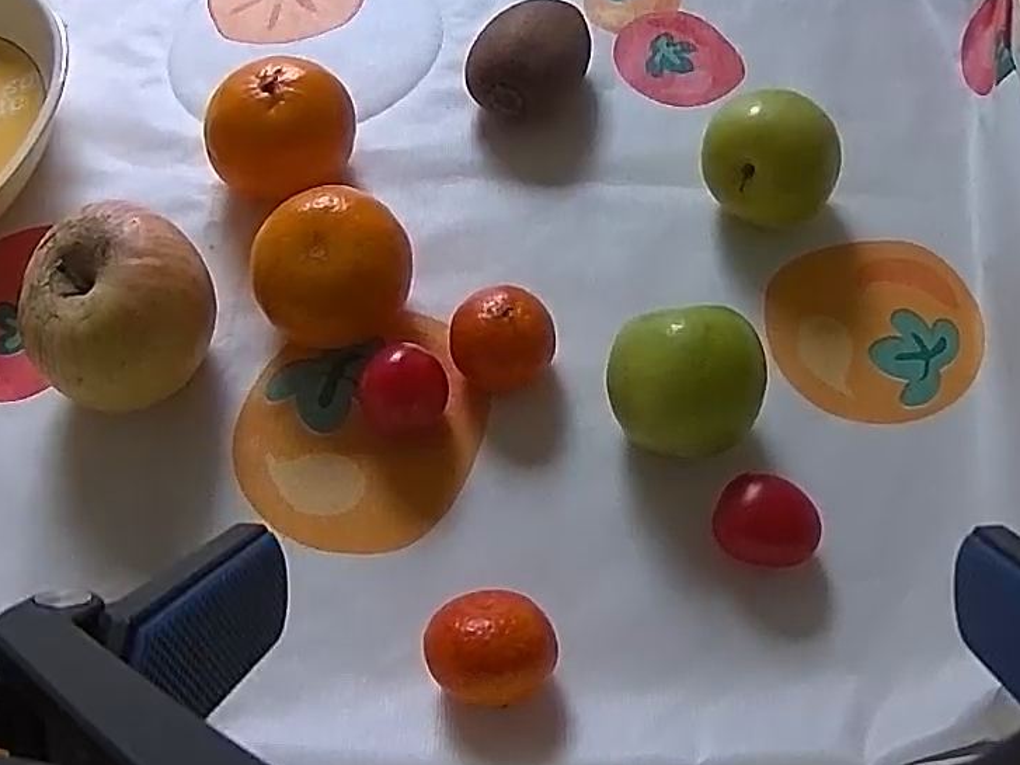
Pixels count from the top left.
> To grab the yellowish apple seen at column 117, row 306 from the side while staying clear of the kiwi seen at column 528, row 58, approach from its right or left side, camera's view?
left
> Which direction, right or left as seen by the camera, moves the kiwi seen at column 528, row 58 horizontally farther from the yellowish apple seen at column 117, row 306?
right
